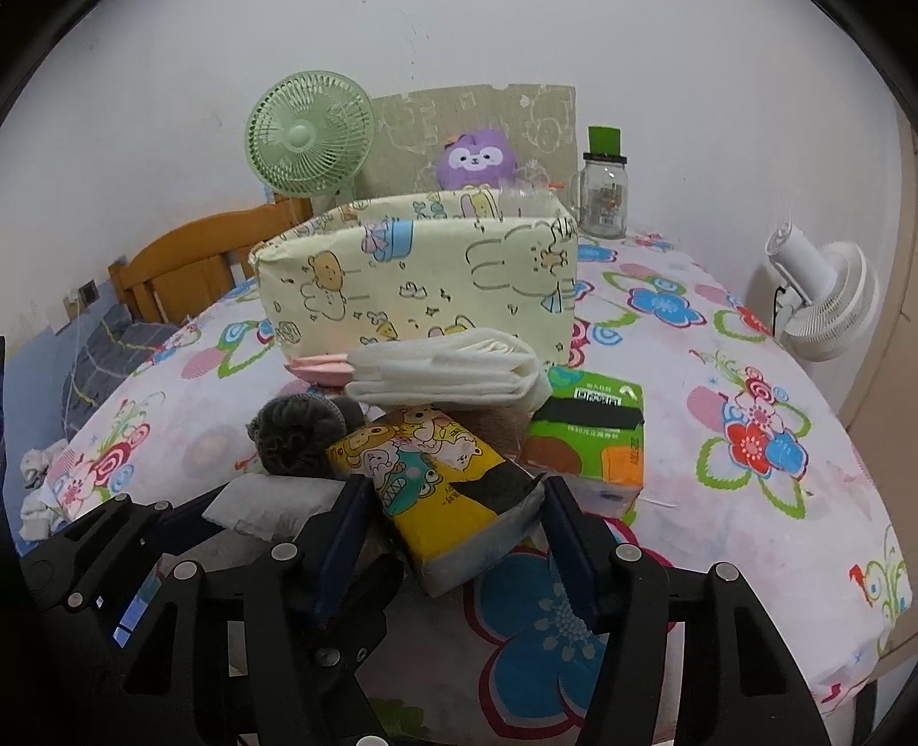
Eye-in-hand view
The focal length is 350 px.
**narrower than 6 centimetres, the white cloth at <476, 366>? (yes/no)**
Yes

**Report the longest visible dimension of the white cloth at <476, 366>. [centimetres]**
7.1 centimetres

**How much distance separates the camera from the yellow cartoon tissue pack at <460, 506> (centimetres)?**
9.8 centimetres

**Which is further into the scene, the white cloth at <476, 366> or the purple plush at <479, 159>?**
The purple plush

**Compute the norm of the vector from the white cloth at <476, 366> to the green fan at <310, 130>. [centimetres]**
49.1 centimetres

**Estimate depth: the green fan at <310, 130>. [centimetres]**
36.9 centimetres

